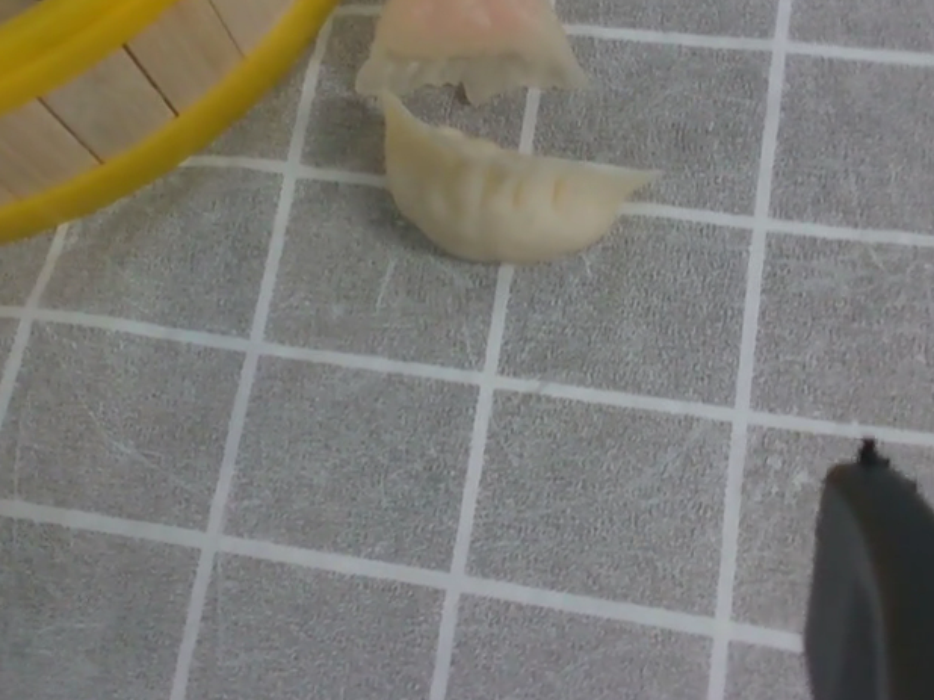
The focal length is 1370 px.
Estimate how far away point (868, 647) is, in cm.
8.7
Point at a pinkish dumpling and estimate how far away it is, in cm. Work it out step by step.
Position in the image: (466, 29)
Endpoints: (372, 46), (556, 17)
Size in pixels = sqrt((556 - 372)**2 + (46 - 17)**2) = 186 px
Actual size ~ 3.9 cm
Distance = focal length * actual size / size in pixels = 1370 * 3.9 / 186 = 28.7 cm
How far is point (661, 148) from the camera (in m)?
0.283
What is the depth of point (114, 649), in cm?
26.5
